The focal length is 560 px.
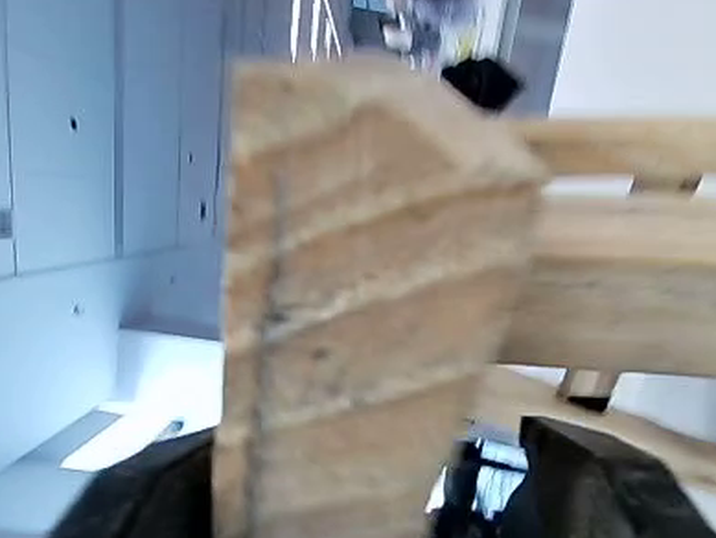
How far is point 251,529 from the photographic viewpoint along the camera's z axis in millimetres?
72

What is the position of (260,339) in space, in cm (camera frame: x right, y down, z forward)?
(-1.3, 0.9, 7.4)

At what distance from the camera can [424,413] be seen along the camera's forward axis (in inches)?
2.89

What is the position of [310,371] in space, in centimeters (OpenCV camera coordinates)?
(-0.6, 1.4, 7.4)

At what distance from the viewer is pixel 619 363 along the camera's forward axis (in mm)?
85

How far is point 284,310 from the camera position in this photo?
0.243ft

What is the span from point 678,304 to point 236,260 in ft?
0.217

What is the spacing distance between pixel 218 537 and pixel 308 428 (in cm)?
1.9

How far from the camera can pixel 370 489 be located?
0.243ft

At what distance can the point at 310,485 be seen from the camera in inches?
2.92

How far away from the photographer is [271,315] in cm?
7.4

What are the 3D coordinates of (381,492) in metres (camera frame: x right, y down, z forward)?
(0.003, 0.031, 0.074)

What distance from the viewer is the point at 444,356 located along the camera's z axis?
0.072 m

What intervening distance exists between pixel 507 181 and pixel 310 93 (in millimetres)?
26

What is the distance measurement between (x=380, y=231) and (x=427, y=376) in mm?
20

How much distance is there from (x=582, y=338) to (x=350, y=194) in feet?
0.141

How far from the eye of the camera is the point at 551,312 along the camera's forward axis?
0.085m
